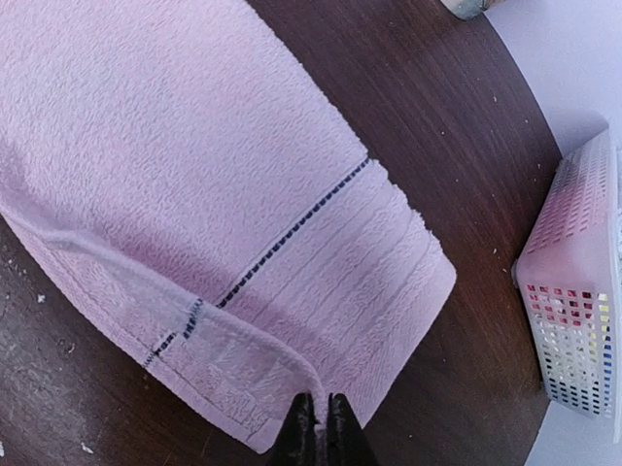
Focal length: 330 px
The camera's distance to the point at column 483, row 276 comes out to 233 mm.
The camera's distance to the point at column 297, row 220 comes out to 149 mm.
The camera's distance to the point at column 238, row 376 comes out to 123 mm.
The camera's distance to the point at column 233, row 436 comes out to 122 mm.
The camera's distance to the point at column 189, row 446 comes out to 112 mm.
The camera's distance to the point at column 122, row 250 comes out to 109 mm.
The point at column 483, row 276 and the point at column 297, row 220 sit about 167 mm from each other.
